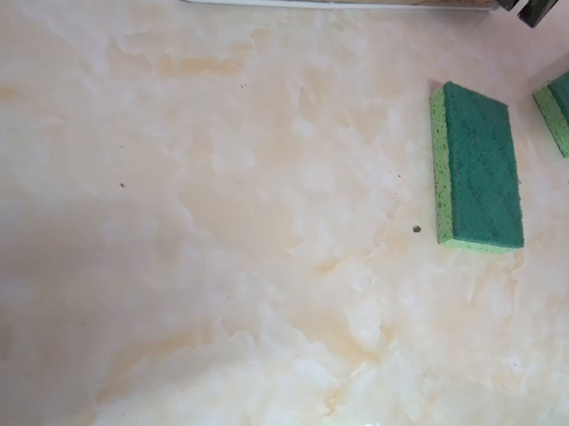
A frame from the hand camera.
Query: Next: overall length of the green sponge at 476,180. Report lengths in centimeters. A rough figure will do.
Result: 12
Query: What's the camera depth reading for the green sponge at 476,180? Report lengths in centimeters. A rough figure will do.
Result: 28
